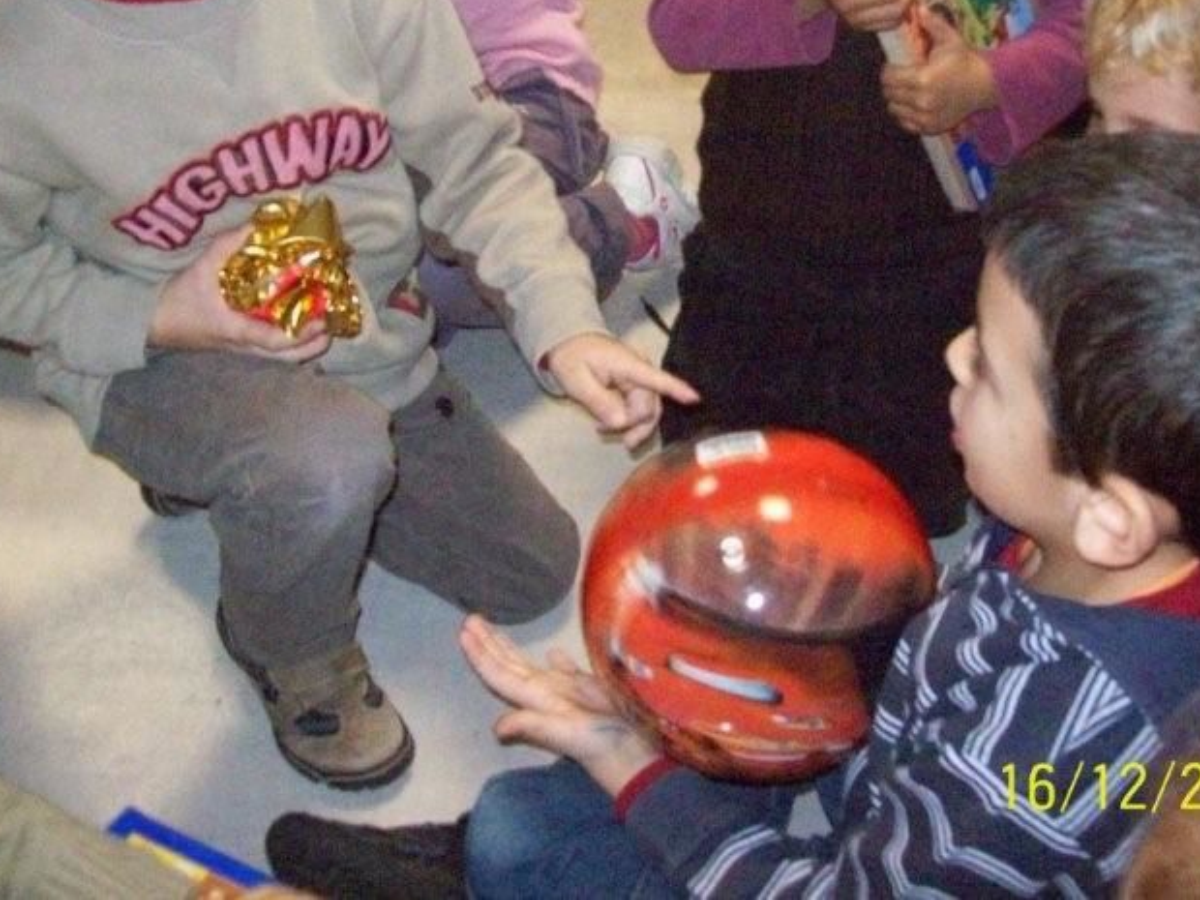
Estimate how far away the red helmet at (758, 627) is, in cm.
124.3
